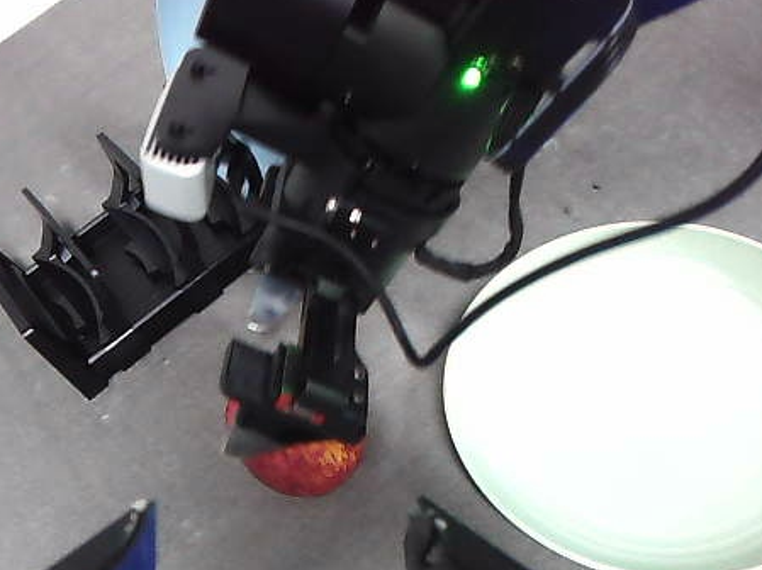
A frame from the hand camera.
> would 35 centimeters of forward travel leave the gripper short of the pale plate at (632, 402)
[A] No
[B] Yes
A
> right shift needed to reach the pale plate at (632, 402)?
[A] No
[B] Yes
B
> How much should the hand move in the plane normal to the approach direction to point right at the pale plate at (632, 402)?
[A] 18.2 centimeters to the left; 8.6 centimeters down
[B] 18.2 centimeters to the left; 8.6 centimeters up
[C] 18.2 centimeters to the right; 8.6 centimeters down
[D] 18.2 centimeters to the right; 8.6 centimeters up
C
